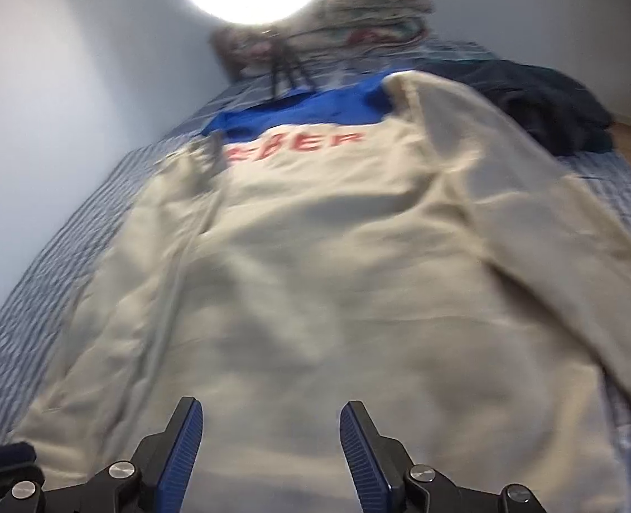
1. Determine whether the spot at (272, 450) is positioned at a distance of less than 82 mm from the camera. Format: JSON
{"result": false}
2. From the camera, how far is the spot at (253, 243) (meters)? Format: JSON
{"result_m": 0.290}
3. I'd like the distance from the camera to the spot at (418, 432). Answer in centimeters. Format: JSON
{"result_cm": 16.7}
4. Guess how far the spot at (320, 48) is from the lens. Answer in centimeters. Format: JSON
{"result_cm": 104.9}
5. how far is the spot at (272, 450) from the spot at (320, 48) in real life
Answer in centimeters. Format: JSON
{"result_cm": 121.7}
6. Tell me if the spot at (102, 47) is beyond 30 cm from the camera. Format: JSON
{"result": true}
